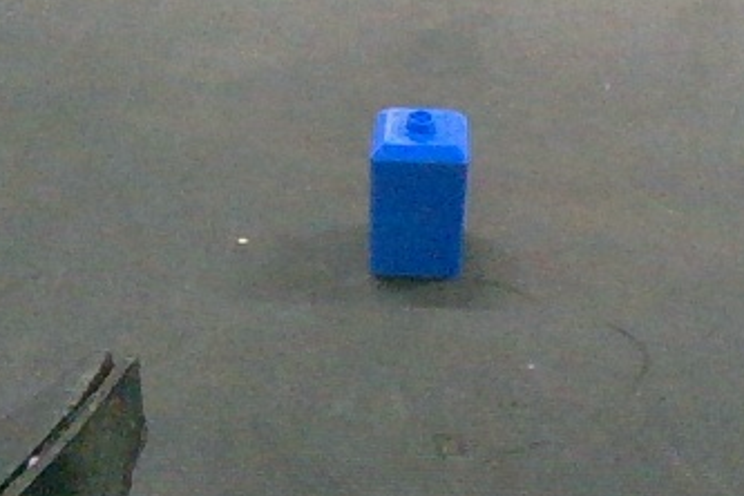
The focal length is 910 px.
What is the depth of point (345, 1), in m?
0.787
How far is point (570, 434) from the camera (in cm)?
36.8
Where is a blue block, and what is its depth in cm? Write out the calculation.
Position in the image: (421, 141)
Edge pixels: (420, 108), (420, 278)
Span in the image = 278 - 108 = 170 px
True span ≈ 8.4 cm
Distance from the camera = focal length · true span / span in the image = 910 · 8.4 / 170 = 45.0 cm
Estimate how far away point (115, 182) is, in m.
0.521
